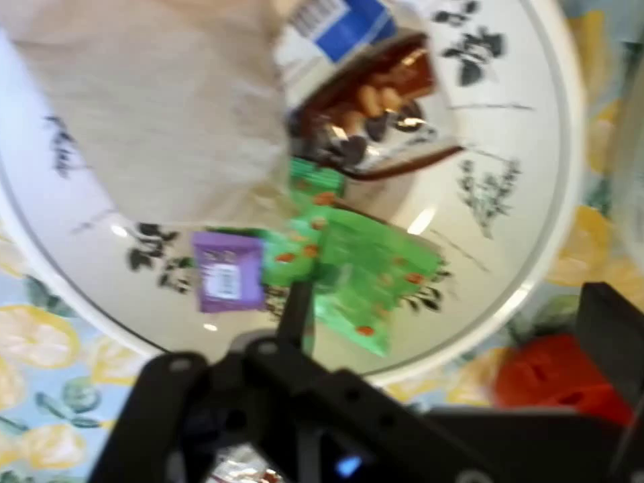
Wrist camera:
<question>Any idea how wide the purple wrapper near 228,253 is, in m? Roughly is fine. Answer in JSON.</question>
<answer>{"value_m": 0.04}</answer>
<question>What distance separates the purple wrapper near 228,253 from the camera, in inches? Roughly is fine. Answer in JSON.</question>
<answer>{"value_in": 13}</answer>
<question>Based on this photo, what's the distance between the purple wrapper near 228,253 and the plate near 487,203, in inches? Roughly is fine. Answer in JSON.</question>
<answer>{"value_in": 7}</answer>
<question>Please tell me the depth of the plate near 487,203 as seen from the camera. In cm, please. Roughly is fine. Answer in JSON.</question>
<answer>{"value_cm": 33}</answer>
